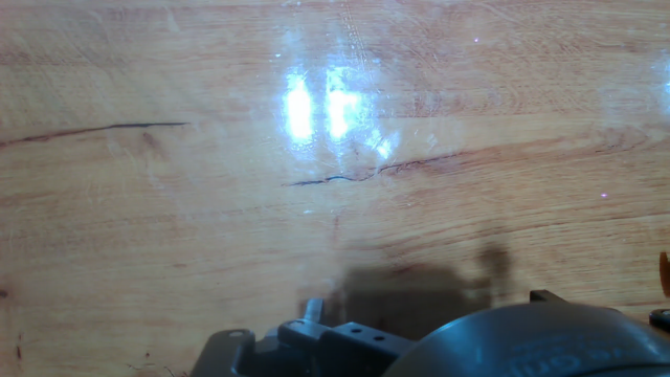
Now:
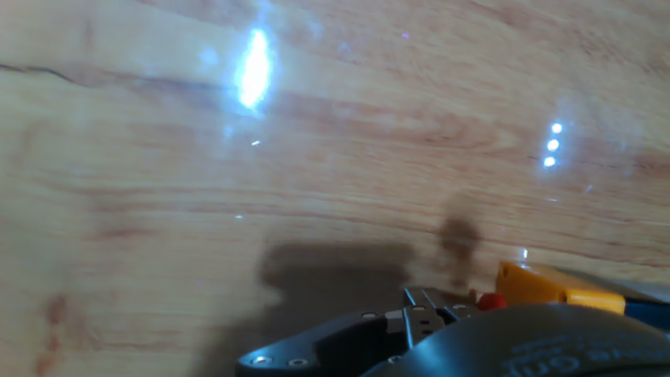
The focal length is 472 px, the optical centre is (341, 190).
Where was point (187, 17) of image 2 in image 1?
[412, 118]
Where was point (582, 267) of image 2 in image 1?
out of view
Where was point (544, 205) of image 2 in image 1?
out of view
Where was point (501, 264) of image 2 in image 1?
out of view
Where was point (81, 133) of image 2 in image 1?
[366, 211]
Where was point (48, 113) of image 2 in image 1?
[344, 204]
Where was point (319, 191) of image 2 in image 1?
[529, 208]
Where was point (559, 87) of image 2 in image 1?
out of view
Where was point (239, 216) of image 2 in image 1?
[477, 240]
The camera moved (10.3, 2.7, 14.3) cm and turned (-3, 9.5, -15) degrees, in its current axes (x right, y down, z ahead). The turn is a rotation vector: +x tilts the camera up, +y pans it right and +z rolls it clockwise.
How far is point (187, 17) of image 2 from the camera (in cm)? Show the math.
Match in image 1: (412, 118)
Lens distortion: small
With the camera's turn undone = (412, 118) rotated by (3, -9.5, 15) degrees = (354, 105)
Disparity in x = 354 - 187 = 167 px
Pixels from centre = 354 - 341 = 13 px
Depth = (focal length * move right - pixels from centre * move ahead) / disparity = (472 * 10.3 - 13 * 14.3) / 167 = (4861.6 - 185.9) / 167 = 4675.7 / 167 = 28.0 cm
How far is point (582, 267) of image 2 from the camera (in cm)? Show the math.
Match in image 1: out of view, so can't triangulate
Estimated depth ~ 33.7 cm
